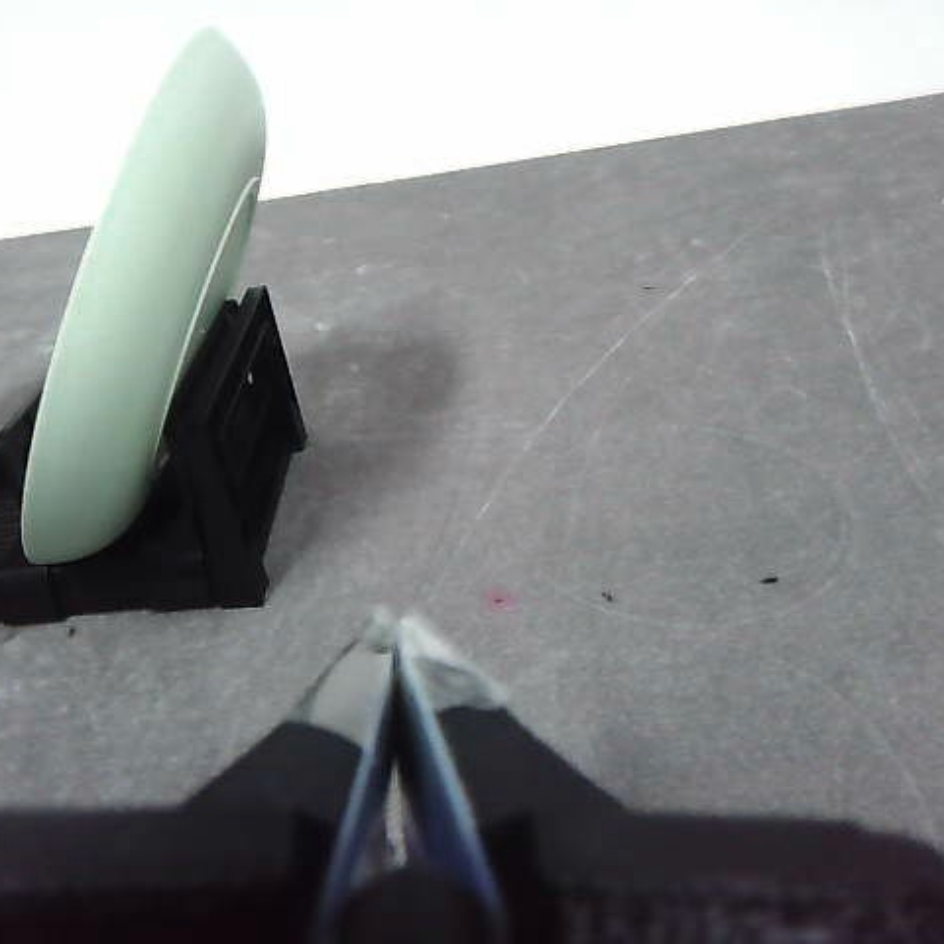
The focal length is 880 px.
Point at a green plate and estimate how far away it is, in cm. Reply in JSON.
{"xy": [160, 264], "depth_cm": 24.3}
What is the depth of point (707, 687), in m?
0.263
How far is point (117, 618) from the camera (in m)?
0.336
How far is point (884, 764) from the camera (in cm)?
23.4
